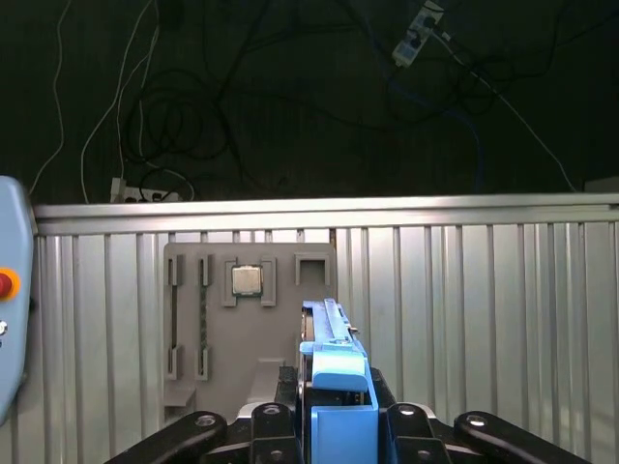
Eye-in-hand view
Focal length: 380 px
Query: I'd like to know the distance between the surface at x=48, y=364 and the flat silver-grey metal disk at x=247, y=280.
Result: 27.1 cm
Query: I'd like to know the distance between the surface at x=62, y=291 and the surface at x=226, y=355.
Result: 22.0 cm
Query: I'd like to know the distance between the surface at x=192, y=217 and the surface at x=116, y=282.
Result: 12.5 cm
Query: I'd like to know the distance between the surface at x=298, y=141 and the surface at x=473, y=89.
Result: 64.9 cm
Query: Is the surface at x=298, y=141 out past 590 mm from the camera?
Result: yes
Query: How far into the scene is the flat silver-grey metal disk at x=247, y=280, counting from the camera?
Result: 45.5 cm
